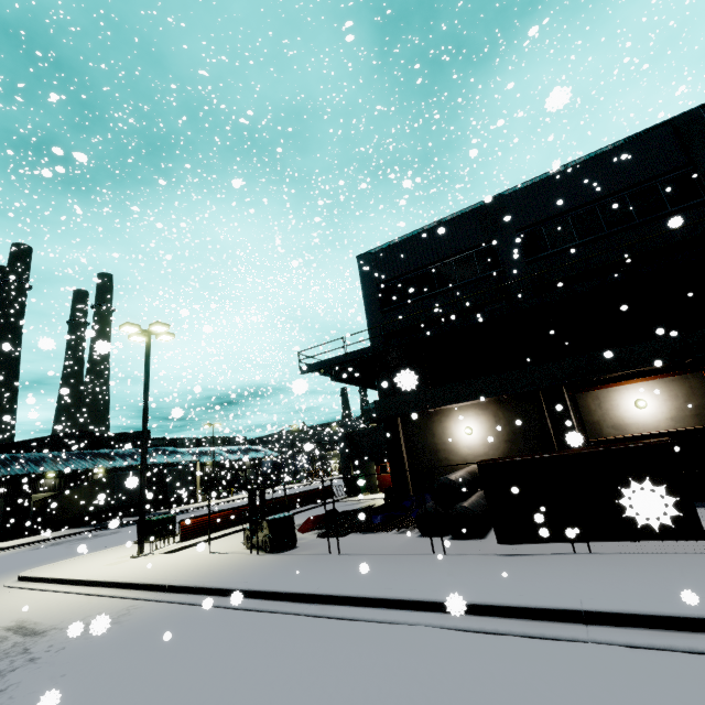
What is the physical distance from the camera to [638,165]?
15914 mm

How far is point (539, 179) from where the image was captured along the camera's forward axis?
1792cm

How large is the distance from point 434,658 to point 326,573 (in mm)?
4282

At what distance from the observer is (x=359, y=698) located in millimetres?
4387

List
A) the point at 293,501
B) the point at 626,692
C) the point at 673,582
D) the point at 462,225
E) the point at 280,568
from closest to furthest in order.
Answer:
the point at 626,692 → the point at 673,582 → the point at 280,568 → the point at 462,225 → the point at 293,501

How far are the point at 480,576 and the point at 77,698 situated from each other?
6974 mm

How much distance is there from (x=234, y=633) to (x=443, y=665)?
413cm

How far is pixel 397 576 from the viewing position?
25.6 feet

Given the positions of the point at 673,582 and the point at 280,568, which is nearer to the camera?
the point at 673,582

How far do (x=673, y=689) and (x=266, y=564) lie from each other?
9281 millimetres

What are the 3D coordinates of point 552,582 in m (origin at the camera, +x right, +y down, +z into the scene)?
(3.62, 4.16, 6.38)

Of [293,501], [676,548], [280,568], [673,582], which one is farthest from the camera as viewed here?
[293,501]

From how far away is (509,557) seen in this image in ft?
26.3

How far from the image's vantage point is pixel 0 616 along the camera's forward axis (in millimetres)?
9914

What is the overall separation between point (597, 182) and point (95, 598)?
82.7 feet

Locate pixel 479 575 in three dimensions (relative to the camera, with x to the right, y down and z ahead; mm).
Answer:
(2589, 4538, 7172)

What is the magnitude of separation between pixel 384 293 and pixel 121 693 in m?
19.1

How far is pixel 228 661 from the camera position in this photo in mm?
5727

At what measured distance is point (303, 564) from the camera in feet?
32.3

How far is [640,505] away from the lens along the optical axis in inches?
55.7

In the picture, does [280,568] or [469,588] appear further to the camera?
[280,568]

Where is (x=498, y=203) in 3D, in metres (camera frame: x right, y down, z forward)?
(7.70, -7.87, 18.59)

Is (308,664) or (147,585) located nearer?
(308,664)
